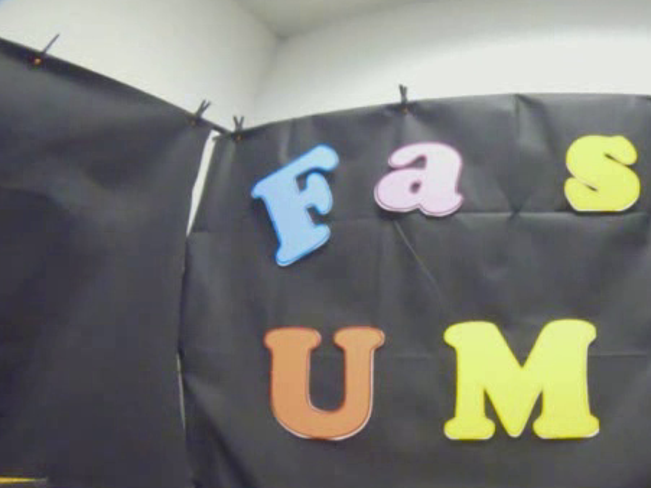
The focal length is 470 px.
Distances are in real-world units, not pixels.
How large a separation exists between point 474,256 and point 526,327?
24.2 centimetres

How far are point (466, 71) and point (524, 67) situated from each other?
21.6 centimetres

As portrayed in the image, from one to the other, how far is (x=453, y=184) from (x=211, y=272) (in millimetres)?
702

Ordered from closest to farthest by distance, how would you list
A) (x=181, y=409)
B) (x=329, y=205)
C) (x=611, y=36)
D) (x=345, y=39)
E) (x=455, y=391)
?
1. (x=455, y=391)
2. (x=181, y=409)
3. (x=329, y=205)
4. (x=611, y=36)
5. (x=345, y=39)

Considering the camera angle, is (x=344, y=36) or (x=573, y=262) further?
(x=344, y=36)

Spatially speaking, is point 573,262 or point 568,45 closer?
point 573,262

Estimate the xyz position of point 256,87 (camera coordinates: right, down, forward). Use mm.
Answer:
(-411, -848, 2128)

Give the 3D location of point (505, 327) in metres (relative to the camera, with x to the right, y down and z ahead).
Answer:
(0.425, 0.221, 1.019)

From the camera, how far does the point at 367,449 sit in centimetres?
101.8

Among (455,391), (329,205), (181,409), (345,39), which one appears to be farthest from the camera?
(345,39)

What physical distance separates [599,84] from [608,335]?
1.063 m

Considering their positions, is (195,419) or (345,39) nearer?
(195,419)

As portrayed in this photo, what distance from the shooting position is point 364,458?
101.0 cm

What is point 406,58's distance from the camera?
5.949 ft

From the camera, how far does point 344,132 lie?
1.394 metres

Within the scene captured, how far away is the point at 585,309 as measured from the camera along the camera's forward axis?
957 millimetres

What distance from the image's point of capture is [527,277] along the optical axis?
104.7cm

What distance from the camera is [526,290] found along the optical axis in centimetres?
103.5

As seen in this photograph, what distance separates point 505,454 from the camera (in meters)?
0.879

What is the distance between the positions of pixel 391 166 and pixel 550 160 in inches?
17.43

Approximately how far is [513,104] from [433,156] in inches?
12.46

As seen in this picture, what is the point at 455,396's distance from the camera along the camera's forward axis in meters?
0.998

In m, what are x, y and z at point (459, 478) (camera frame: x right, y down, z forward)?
(0.271, 0.599, 0.896)
